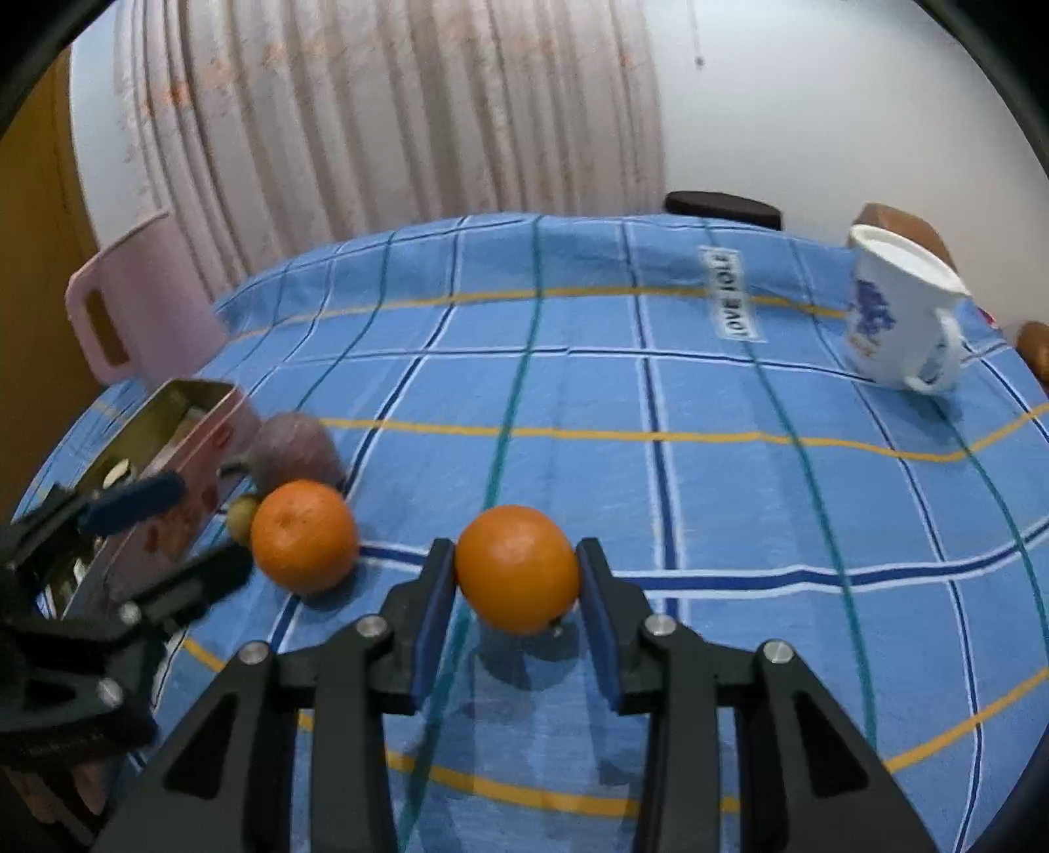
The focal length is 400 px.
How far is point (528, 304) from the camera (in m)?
0.308
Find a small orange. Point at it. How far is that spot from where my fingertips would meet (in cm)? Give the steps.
Where the fingertips would meet: at (515, 560), depth ≈ 12.9 cm
Small orange: at (516, 568), depth ≈ 10.3 cm
Ahead = object depth − fingertip depth = 10.3 − 12.9 = -2.6 cm
Right of the fingertips ≈ 0.0 cm
Down from the fingertips ≈ -0.5 cm
Distance = √(ahead² + right² + down²) = √((-2.6)² + 0.0² + (-0.5)²) = 2.6 cm
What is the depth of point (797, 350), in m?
0.230
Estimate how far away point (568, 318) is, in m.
0.284
